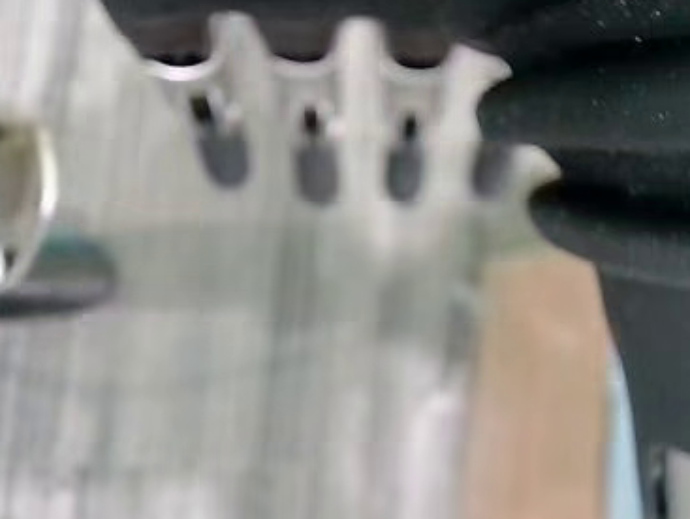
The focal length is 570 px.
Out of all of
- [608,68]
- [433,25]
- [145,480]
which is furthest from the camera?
[145,480]

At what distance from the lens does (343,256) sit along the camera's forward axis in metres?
0.49

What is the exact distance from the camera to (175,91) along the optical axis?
0.423 ft

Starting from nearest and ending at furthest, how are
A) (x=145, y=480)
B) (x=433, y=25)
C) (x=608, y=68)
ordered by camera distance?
(x=608, y=68) → (x=433, y=25) → (x=145, y=480)

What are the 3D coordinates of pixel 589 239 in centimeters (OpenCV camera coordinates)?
(3.0, -0.2, 7.0)

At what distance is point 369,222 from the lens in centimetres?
50.3

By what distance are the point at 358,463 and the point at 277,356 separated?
0.12 m

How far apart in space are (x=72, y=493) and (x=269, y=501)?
153 millimetres

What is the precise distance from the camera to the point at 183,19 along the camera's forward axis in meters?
0.10

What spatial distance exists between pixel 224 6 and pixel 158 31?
0.01m

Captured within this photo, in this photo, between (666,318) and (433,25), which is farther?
(433,25)

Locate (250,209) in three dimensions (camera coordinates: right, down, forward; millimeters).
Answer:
(-78, -40, 479)

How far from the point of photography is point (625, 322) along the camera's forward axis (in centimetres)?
7.7

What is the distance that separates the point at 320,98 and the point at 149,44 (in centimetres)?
4.8

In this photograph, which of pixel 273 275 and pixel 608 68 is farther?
pixel 273 275

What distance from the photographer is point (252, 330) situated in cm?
46.6

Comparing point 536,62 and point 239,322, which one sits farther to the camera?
point 239,322

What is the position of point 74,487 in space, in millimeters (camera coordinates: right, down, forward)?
(-210, 178, 423)

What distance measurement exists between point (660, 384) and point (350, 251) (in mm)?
421

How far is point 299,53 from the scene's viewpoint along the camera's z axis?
0.13m

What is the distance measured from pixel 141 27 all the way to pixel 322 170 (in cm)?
7.7

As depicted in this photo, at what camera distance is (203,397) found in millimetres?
449

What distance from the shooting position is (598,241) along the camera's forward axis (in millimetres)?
69
